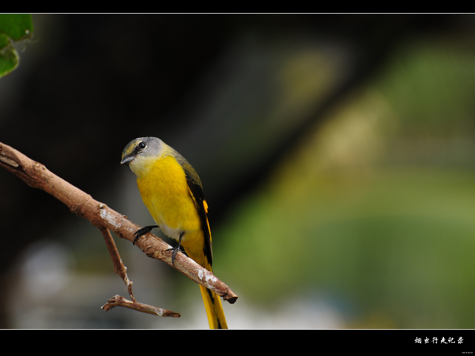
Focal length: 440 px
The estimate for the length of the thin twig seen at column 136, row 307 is 4.4 centimetres.
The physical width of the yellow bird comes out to 5.9 centimetres.
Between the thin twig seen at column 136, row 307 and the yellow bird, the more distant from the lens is the yellow bird.
